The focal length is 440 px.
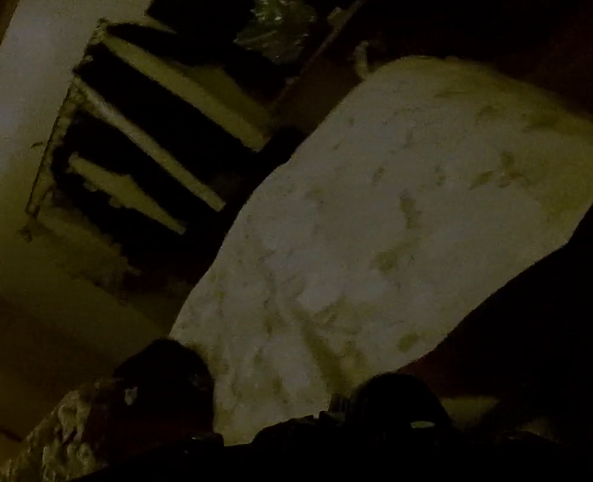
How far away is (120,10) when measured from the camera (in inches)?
67.37

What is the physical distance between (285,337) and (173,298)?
5.855ft

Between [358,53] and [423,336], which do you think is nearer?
[423,336]

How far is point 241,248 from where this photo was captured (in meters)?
0.864

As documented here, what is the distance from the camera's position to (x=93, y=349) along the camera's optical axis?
2620mm

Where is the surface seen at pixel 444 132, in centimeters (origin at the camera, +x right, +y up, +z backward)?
(12.2, 9.3, -35.7)

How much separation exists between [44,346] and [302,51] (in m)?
2.304

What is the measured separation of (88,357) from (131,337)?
1.408 feet

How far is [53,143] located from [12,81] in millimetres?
529

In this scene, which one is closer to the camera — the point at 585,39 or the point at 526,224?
the point at 526,224

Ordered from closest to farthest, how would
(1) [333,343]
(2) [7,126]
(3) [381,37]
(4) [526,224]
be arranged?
(4) [526,224]
(1) [333,343]
(3) [381,37]
(2) [7,126]

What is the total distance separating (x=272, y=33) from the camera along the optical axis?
147.2cm

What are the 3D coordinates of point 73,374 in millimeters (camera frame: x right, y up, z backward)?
(-1382, -756, -2403)

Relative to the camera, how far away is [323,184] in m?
0.615

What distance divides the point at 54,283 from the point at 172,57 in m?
1.522

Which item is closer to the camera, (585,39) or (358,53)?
(585,39)

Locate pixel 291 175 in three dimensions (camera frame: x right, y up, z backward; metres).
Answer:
(-0.010, 0.115, -0.789)

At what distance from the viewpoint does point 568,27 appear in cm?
120.4

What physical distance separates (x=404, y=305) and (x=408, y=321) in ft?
0.051

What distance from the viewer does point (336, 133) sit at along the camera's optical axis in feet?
2.206

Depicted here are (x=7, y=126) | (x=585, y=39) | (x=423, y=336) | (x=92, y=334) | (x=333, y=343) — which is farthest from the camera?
(x=92, y=334)

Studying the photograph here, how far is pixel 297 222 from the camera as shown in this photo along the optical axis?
0.637m

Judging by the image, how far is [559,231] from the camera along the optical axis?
20.6cm
